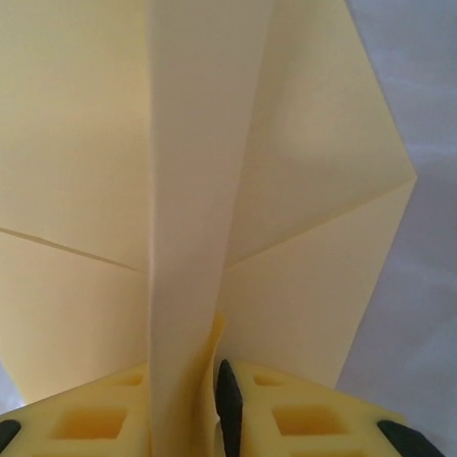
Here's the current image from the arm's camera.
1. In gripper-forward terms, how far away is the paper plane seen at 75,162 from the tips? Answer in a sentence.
The axial distance from the jaws to the paper plane seen at 75,162 is 2.2 cm.
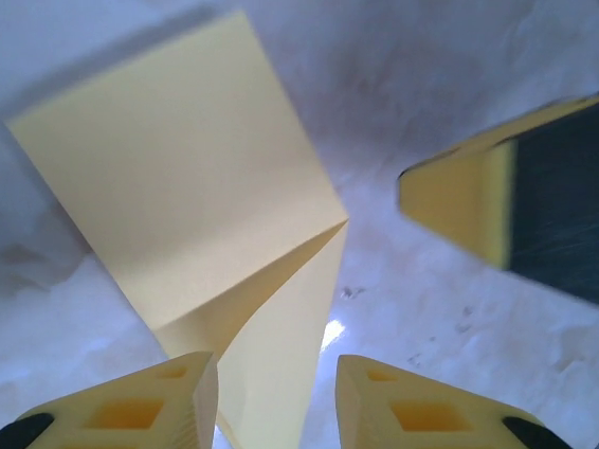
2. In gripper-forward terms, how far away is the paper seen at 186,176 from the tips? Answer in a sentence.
The axial distance from the jaws to the paper seen at 186,176 is 8.6 cm.
